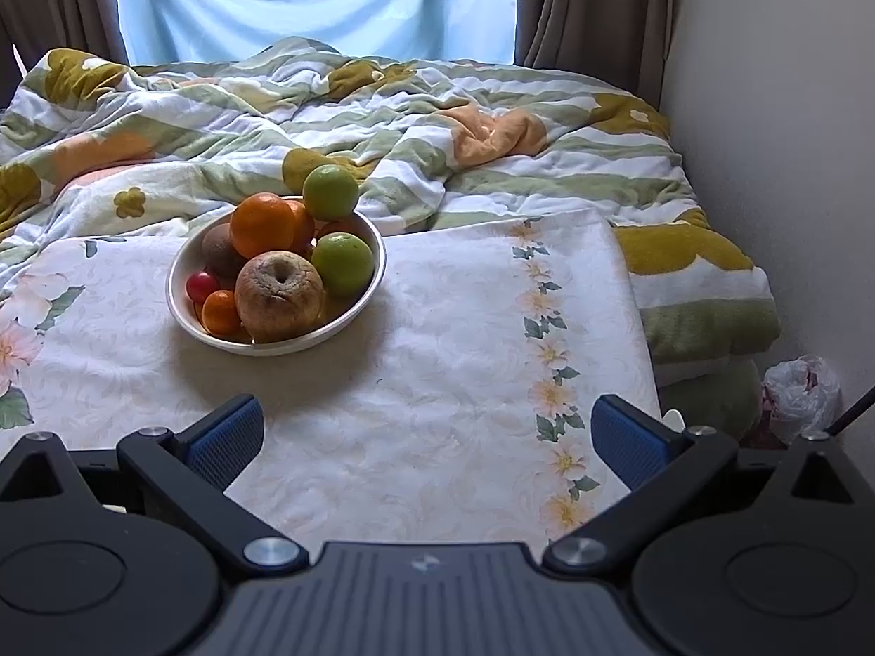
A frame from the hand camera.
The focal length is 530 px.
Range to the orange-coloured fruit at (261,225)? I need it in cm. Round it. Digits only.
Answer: 41
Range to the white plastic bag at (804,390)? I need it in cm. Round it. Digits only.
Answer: 65
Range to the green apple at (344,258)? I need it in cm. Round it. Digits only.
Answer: 42
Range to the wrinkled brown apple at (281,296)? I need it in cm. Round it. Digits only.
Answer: 37
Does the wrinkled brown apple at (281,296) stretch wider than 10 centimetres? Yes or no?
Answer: no
